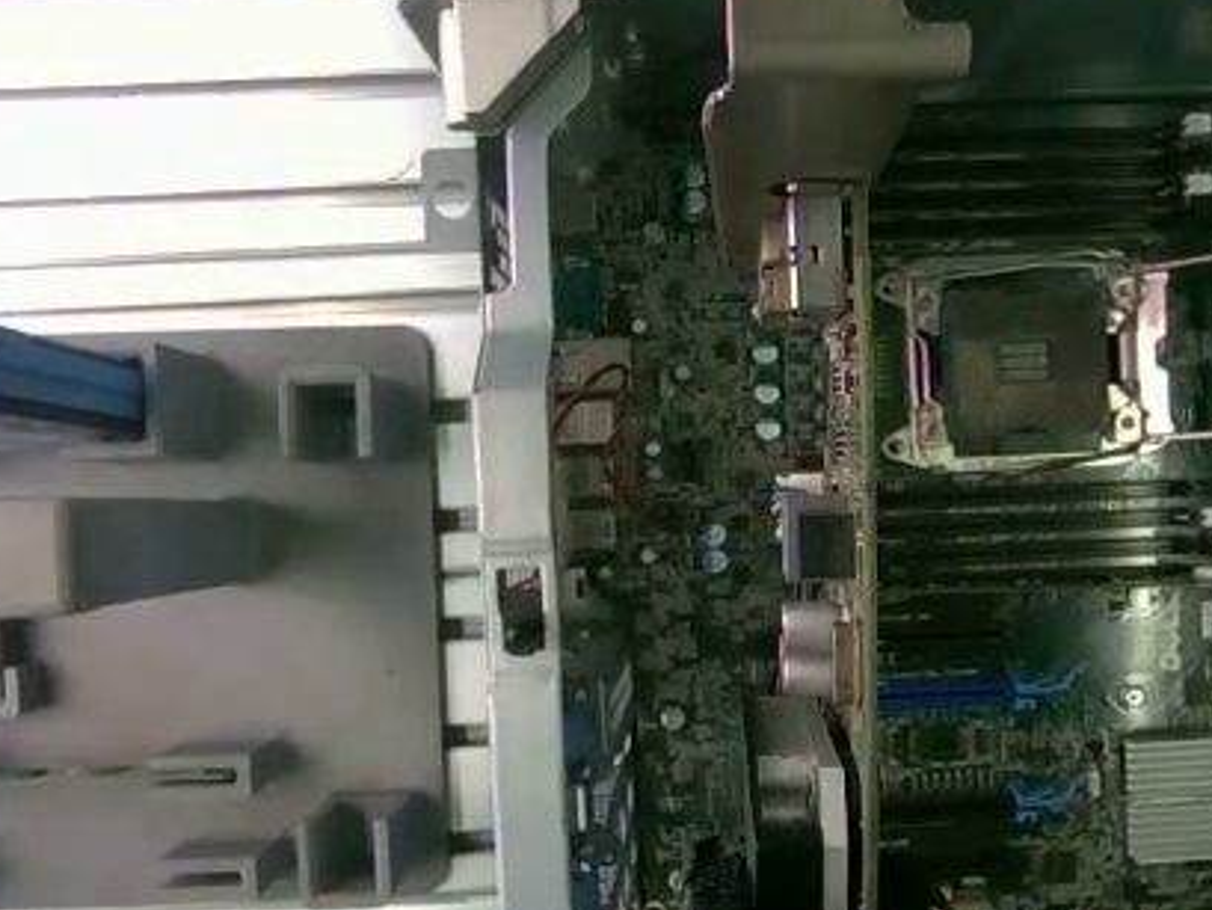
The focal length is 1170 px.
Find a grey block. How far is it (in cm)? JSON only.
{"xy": [37, 555], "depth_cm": 28.2}
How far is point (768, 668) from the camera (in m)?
0.41
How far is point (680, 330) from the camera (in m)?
0.41
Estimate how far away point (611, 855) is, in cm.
32.2
